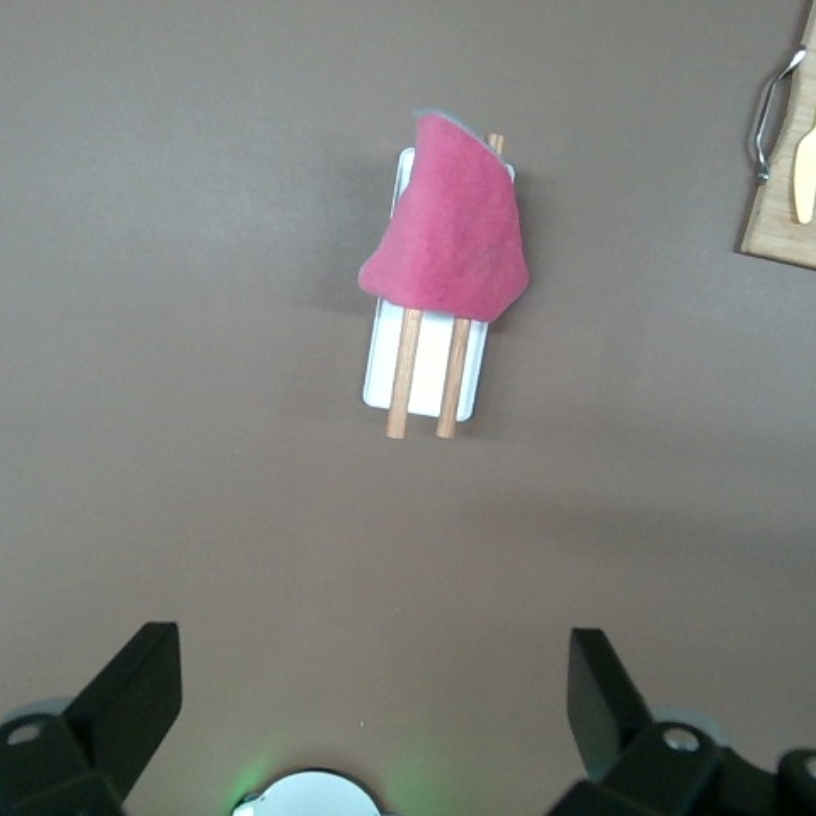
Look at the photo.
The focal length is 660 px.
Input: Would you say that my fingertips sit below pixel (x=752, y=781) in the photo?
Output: no
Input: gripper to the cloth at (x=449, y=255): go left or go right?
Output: right
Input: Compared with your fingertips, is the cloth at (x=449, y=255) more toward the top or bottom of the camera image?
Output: top
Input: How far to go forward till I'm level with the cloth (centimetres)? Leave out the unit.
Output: 34
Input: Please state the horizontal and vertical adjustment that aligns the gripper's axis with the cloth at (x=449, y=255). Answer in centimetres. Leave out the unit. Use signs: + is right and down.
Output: [3, -15]
